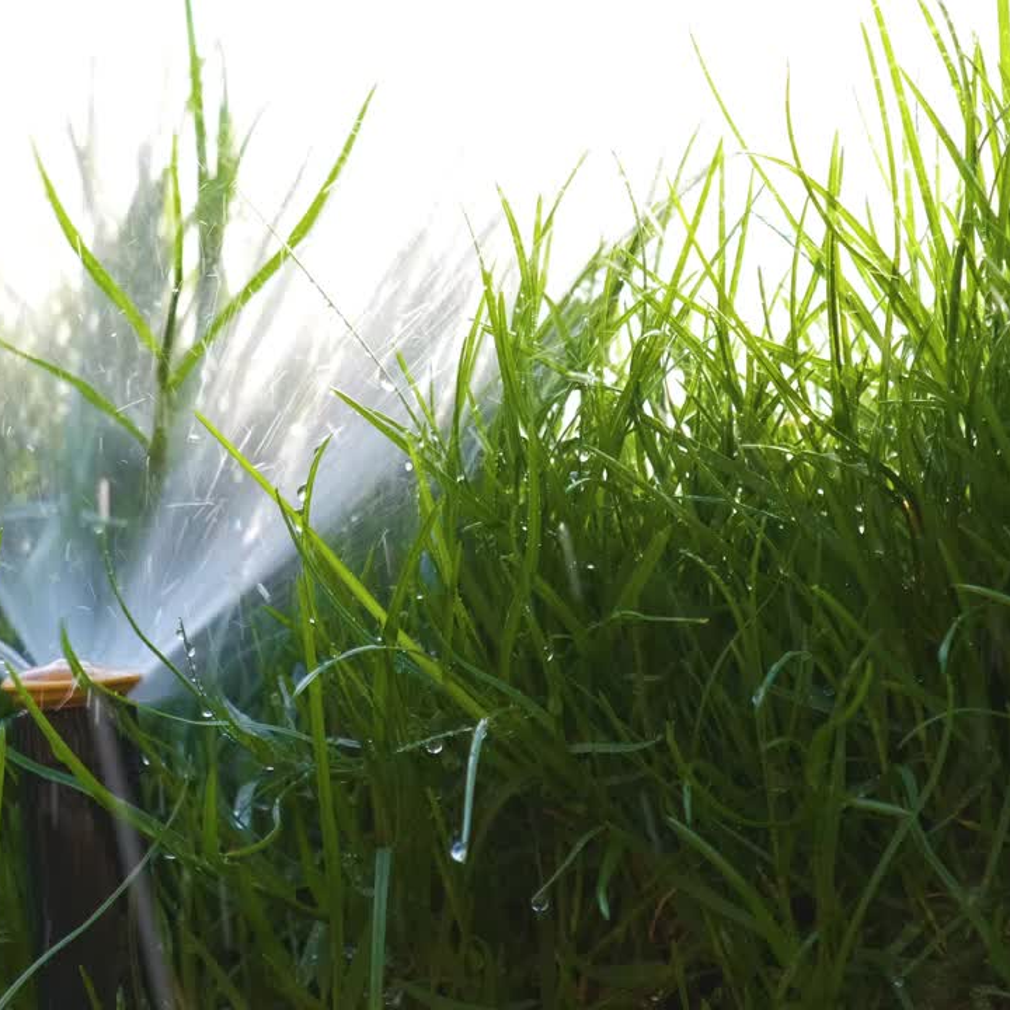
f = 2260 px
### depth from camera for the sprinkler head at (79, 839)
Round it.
0.48 m

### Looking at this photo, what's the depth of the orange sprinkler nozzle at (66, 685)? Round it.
0.48 m

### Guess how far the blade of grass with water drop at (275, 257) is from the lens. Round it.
0.51 m

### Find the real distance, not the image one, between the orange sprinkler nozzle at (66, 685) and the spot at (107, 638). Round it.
0.03 m

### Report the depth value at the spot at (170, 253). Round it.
0.51 m

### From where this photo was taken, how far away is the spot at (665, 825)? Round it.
0.49 m

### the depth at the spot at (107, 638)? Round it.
0.51 m

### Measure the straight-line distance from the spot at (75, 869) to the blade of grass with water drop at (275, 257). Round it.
0.14 m

